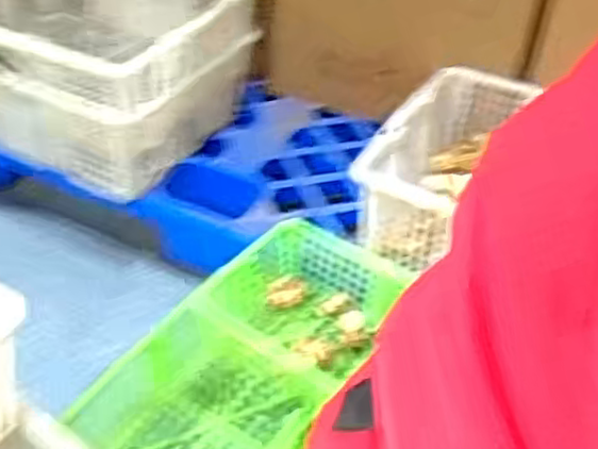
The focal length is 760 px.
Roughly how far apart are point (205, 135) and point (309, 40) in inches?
10.90

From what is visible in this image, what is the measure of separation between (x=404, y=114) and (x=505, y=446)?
841 mm

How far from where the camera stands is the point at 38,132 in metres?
1.06

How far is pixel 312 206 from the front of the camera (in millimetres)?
1133

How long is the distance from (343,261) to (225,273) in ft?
0.49

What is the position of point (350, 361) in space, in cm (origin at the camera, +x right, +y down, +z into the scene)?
(6.1, 16.2, 92.1)

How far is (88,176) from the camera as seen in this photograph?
1081 mm

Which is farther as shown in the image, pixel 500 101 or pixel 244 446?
pixel 500 101

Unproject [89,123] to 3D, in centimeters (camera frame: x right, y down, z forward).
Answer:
(-27.7, -13.3, 99.1)

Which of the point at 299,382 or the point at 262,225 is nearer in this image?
the point at 299,382

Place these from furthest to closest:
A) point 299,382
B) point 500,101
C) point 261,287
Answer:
1. point 500,101
2. point 261,287
3. point 299,382

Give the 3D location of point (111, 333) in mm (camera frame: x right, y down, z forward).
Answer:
(-261, 151, 1062)

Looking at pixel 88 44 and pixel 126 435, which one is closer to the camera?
pixel 126 435

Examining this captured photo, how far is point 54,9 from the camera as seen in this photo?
1.21 meters

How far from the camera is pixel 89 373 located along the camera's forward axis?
3.323 feet

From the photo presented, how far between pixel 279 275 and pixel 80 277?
329 millimetres

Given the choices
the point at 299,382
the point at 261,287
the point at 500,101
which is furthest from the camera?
the point at 500,101

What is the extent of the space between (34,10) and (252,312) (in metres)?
0.63

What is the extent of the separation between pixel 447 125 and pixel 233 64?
0.33 m

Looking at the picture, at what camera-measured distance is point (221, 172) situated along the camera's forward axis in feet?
3.75

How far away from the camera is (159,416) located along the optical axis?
94.8 centimetres

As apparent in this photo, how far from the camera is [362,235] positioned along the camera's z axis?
108.2 cm

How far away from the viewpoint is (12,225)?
3.931 ft
